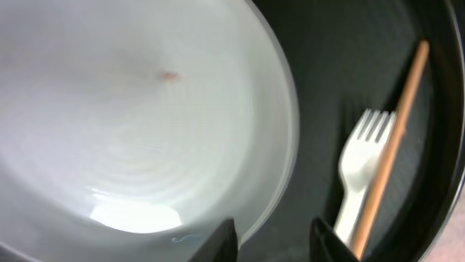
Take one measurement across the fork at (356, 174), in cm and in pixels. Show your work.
Physical size ≈ 2.3 cm
Opposite edges: (339, 168), (370, 179)
Size in the image = √((370 − 339)² + (179 − 168)²) = 33 px
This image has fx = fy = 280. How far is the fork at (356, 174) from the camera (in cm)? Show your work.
Distance from the camera = focal length × physical size / size in the image = 280 × 2.3 / 33 = 19.5 cm
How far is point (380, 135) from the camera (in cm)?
17.9
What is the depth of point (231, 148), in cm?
17.3
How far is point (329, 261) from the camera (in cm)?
6.5
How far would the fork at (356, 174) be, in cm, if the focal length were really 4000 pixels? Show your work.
Distance from the camera = focal length × physical size / size in the image = 4000 × 2.3 / 33 = 278.8 cm
